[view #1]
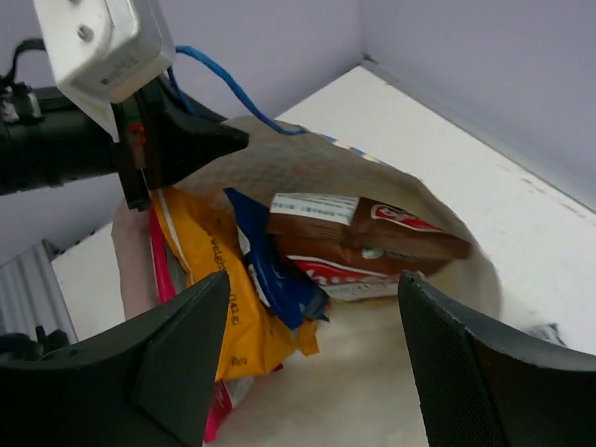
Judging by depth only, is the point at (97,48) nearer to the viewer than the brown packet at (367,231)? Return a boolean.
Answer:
True
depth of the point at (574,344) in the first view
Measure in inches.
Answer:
17.9
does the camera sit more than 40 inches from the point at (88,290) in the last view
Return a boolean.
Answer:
False
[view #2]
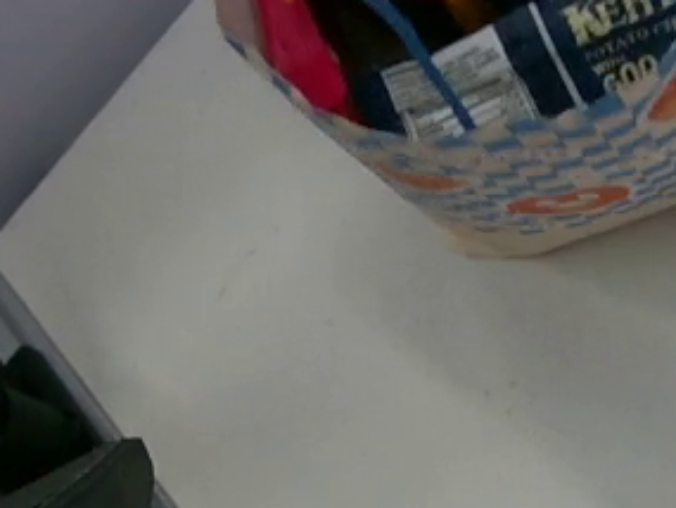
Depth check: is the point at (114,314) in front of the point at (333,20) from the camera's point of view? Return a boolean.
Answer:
False
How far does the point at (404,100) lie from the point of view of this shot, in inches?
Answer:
14.1
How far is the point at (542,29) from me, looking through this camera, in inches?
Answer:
13.0
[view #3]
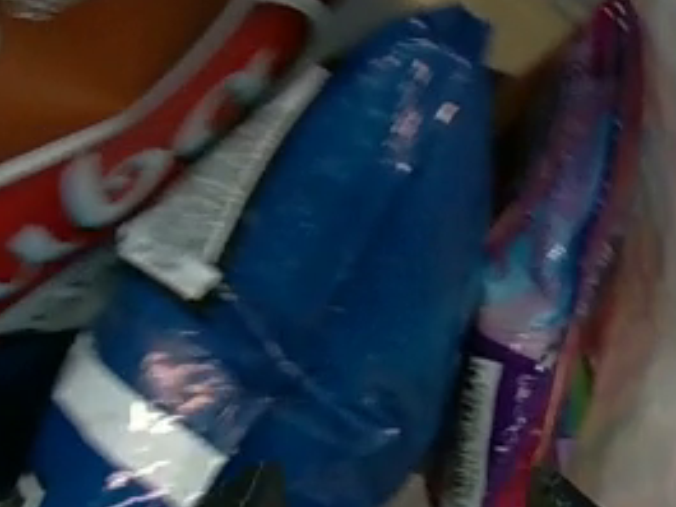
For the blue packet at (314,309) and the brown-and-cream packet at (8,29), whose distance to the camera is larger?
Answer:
blue packet
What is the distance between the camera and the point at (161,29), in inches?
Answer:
6.4
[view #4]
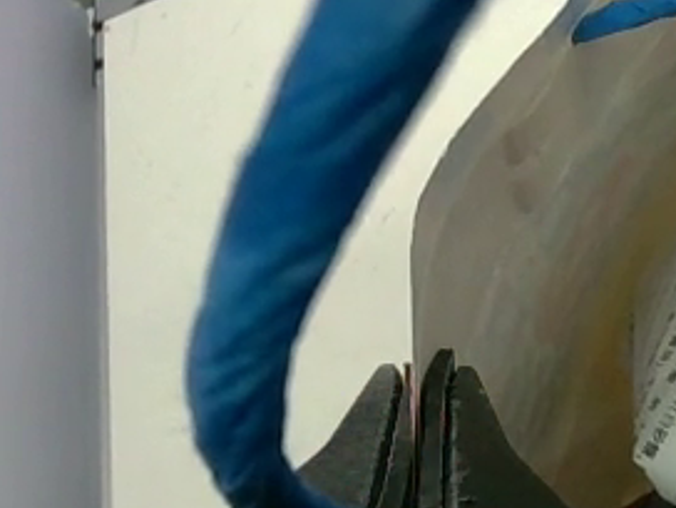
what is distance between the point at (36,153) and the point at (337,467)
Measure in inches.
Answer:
21.3
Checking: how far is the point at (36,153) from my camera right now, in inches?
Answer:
23.9
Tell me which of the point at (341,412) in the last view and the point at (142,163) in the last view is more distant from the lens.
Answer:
point at (142,163) in the last view
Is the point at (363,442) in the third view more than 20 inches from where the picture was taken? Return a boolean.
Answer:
False
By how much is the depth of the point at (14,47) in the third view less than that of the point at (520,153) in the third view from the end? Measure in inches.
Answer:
8.5
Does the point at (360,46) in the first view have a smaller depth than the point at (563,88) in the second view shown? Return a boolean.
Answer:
False
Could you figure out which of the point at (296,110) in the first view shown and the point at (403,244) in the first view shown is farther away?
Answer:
point at (296,110) in the first view shown
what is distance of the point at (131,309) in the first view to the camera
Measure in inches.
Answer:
12.4
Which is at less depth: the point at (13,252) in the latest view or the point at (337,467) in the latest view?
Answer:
point at (337,467) in the latest view
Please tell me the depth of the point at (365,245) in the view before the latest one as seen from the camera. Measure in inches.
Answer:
6.8
